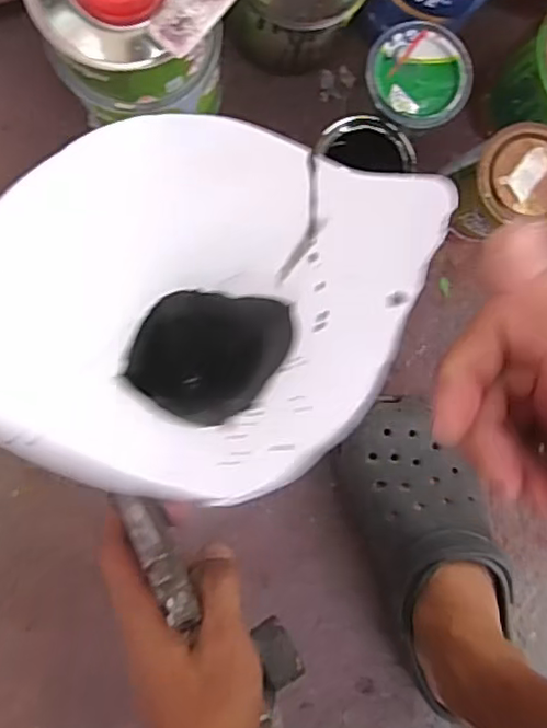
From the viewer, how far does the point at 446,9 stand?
449mm

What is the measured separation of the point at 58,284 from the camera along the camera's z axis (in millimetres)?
258

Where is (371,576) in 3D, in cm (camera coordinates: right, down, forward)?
(8.6, 17.9, 58.8)

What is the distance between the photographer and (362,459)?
1.780 ft

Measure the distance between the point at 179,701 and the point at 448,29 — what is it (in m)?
0.462

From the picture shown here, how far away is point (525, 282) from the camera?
19.2 cm

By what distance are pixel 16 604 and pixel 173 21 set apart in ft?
1.581

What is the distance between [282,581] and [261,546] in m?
0.035

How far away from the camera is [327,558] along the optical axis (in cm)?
59.7

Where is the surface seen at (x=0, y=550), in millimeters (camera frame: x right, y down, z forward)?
(-223, 150, 579)

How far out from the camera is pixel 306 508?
1.946ft

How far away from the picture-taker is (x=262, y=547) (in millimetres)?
593

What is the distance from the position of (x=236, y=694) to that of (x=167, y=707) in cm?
3.4

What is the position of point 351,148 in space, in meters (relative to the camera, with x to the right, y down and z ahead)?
(0.073, -0.200, 0.596)

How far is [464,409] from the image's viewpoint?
23.6 centimetres

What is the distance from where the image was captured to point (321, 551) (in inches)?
23.49
